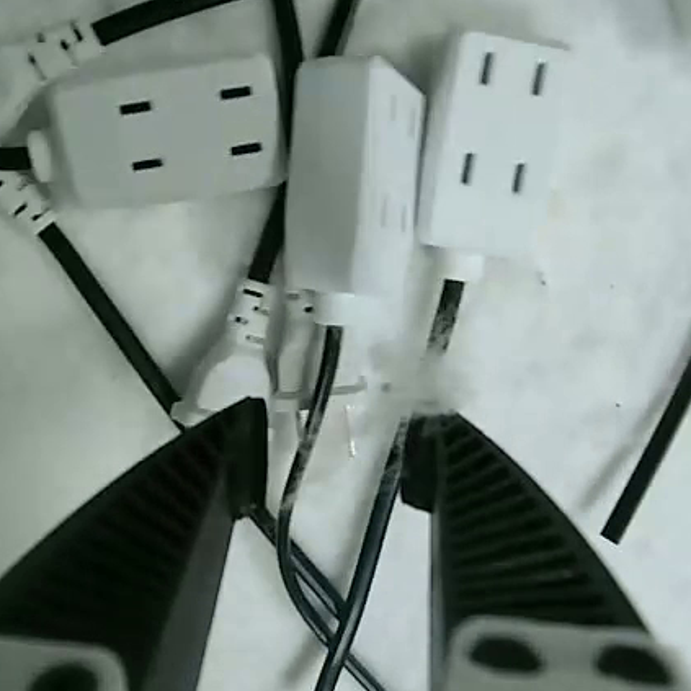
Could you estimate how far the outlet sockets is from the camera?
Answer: 16.1 cm
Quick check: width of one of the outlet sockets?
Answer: 2.8 cm
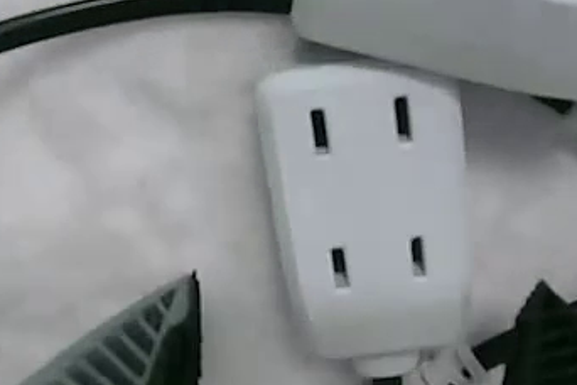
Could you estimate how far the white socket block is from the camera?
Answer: 10.7 cm
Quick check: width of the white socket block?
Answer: 2.7 cm
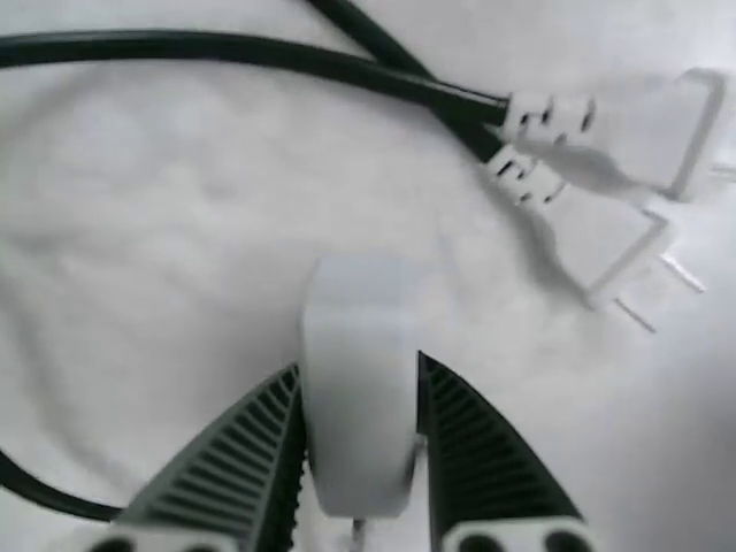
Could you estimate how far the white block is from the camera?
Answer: 9.7 cm
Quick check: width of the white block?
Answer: 2.2 cm
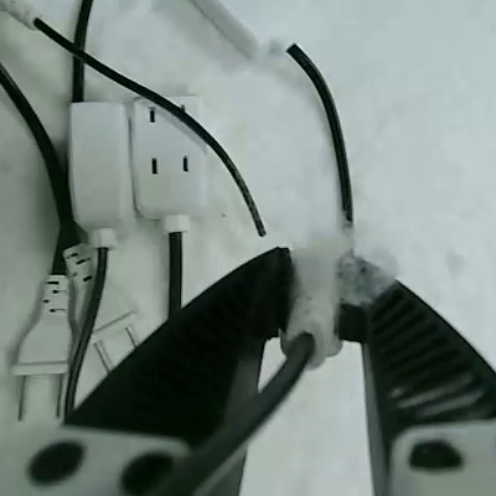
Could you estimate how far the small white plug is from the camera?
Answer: 12.0 cm
